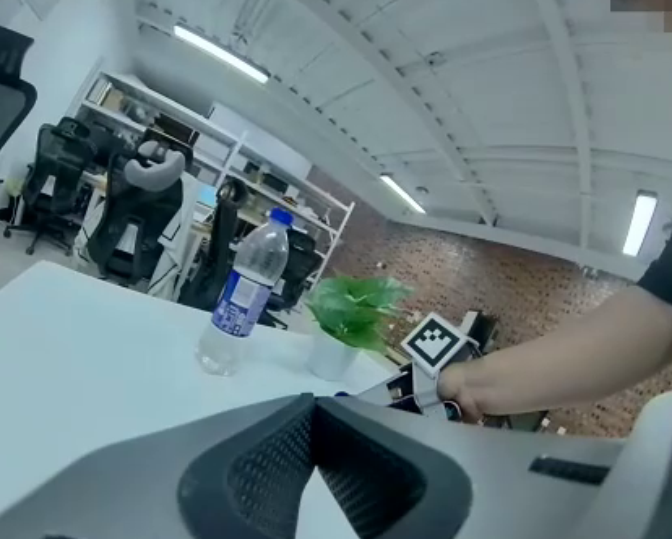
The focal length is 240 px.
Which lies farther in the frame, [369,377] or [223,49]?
[223,49]

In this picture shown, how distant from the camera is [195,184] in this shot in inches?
47.01

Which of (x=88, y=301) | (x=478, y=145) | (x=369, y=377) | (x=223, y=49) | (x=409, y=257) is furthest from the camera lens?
(x=409, y=257)

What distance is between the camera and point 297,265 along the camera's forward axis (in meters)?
2.284

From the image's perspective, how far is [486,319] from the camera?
2.732 metres

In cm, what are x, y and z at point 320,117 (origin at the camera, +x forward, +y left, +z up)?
(334.9, 19.4, 229.1)

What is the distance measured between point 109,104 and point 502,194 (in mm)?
5295

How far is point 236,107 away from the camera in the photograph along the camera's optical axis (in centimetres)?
335.5

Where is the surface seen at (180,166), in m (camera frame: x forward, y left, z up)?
(1.040, 0.772, 0.529)

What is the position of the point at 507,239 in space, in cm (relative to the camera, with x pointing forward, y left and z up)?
(371.3, -286.9, 50.0)

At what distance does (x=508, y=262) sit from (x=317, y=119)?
12.294 ft

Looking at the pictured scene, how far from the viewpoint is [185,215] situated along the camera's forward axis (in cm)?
119.5

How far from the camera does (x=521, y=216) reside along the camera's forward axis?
3.470m

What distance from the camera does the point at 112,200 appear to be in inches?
39.71

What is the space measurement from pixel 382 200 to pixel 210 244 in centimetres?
434.9

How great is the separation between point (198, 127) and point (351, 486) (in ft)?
13.084

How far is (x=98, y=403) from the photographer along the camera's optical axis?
14.1cm

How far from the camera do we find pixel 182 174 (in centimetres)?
113.5

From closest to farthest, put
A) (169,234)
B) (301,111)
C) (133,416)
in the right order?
(133,416), (169,234), (301,111)

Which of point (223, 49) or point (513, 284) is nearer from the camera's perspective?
point (223, 49)

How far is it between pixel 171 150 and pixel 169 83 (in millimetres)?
3498

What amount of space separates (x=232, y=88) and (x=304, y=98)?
117.2cm

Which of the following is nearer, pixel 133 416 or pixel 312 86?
pixel 133 416
